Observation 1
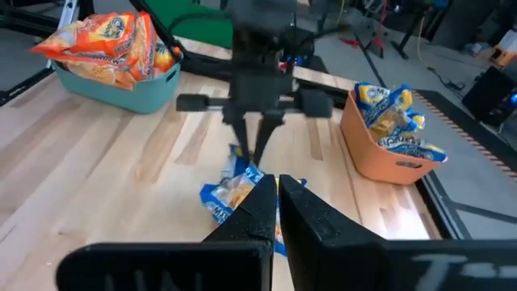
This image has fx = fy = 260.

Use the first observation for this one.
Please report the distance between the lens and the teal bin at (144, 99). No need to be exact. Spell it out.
Forty-five centimetres.
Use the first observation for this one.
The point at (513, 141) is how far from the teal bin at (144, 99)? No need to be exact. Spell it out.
Three hundred sixty-eight centimetres.
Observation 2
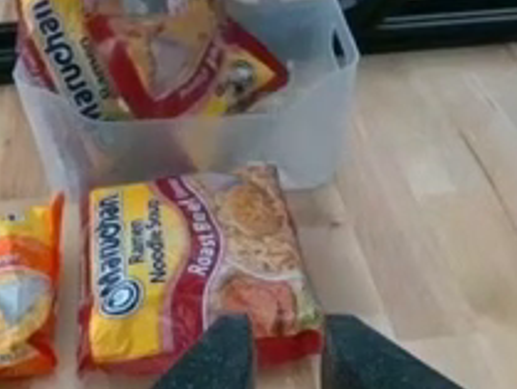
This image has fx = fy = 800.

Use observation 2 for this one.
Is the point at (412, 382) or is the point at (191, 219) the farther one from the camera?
The point at (191, 219).
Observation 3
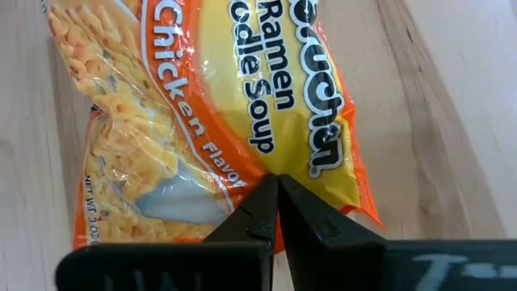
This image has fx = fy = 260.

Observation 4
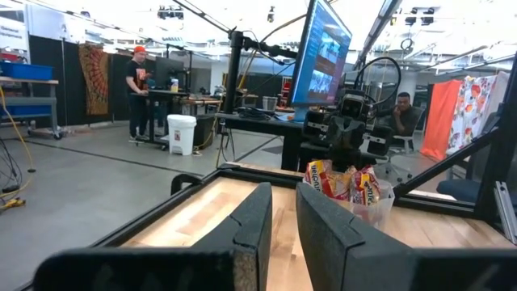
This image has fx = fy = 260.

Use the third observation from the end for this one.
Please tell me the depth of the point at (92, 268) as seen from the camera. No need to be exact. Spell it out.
Thirty-nine centimetres.
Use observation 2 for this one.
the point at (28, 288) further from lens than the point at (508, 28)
No.
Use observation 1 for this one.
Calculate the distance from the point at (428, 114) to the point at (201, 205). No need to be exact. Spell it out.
Three hundred thirteen centimetres.
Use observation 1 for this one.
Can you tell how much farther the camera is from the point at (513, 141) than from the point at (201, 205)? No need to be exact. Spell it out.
Two hundred thirty-eight centimetres.
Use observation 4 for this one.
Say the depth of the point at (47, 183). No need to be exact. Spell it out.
Two hundred sixty-two centimetres.
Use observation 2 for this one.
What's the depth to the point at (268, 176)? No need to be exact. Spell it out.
Forty-five centimetres.
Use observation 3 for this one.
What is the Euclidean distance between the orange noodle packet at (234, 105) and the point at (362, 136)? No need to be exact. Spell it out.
Six centimetres.
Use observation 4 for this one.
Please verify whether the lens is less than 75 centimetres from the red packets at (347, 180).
Yes.
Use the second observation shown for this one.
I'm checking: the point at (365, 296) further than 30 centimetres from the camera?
Yes.
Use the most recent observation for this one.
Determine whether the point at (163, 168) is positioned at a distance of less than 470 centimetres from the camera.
Yes.
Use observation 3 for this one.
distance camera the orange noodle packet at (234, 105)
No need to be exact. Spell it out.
Nine centimetres.
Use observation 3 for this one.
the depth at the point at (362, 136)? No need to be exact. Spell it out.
Twelve centimetres.
